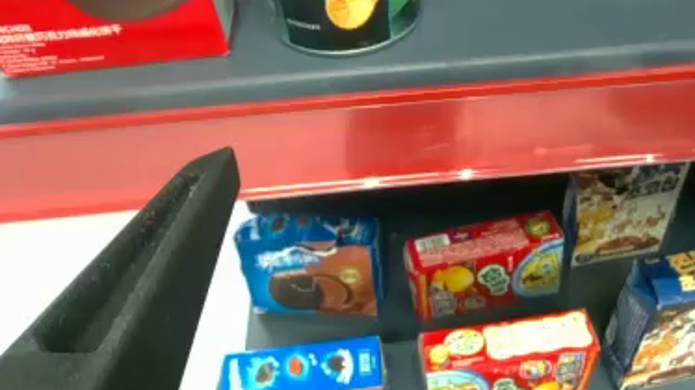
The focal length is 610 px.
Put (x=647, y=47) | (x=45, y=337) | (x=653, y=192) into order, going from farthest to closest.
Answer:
(x=653, y=192)
(x=647, y=47)
(x=45, y=337)

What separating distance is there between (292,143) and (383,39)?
0.058 metres

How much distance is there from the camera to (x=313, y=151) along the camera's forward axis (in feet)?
0.829

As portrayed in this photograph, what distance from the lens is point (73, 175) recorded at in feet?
0.850

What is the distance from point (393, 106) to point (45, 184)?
0.144 meters

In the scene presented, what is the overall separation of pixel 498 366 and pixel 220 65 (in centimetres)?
35.0

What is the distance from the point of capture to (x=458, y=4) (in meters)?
0.272

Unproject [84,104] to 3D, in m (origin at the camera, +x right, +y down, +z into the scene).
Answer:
(-0.104, -0.036, 0.259)

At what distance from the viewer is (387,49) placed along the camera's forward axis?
256mm

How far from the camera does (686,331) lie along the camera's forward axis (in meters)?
0.463

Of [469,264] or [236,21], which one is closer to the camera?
[236,21]

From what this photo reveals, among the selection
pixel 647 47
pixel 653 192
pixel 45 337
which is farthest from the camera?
pixel 653 192

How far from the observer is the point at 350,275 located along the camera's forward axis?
23.11 inches

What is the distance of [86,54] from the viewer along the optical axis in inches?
10.28

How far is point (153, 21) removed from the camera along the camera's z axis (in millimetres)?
251

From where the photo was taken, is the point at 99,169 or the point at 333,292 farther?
the point at 333,292

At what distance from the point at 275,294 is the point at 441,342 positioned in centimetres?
18.7

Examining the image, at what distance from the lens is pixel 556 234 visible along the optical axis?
0.558 metres

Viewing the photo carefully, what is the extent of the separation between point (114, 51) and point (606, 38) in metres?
0.203

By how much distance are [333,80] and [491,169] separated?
7.5 cm

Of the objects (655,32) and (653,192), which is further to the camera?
(653,192)

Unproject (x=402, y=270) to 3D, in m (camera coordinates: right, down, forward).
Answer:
(0.060, 0.079, 0.634)

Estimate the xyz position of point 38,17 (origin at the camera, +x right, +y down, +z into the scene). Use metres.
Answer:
(-0.116, -0.067, 0.248)
